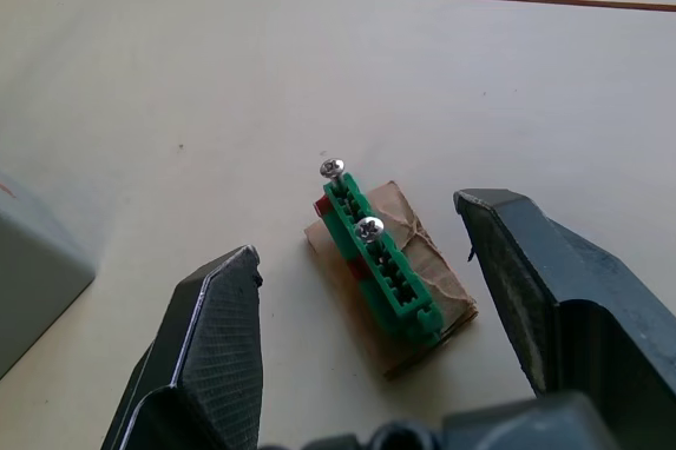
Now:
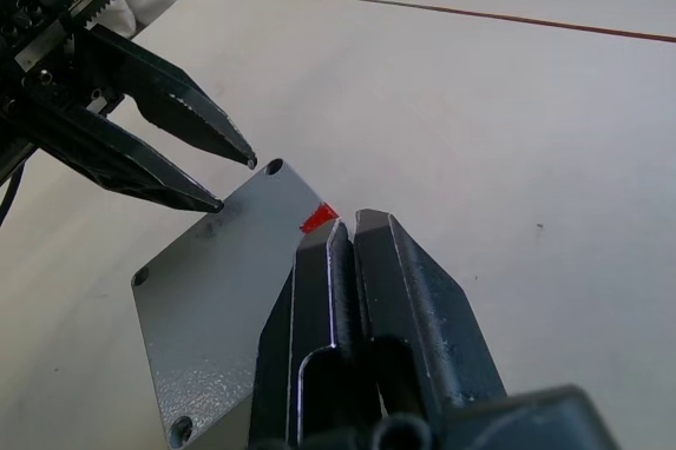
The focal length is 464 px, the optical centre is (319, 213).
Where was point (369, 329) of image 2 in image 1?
on the gripper
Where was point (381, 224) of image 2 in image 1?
on the gripper
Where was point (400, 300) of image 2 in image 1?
on the gripper
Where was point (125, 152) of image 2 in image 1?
out of view
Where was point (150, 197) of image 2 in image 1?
out of view
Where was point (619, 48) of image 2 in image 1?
out of view
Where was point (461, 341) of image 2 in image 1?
on the gripper
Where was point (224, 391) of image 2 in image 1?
out of view
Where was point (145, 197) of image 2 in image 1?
out of view
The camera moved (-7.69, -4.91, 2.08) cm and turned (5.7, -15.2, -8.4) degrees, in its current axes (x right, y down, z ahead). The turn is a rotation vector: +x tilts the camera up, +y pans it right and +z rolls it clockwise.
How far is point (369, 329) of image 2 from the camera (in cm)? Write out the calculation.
Same point in image 1: it moves with the camera, so can't triangulate
Depth by eye ≈ 6.5 cm
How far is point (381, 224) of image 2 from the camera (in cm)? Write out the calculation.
Same point in image 1: it moves with the camera, so can't triangulate
Depth by eye ≈ 8.2 cm
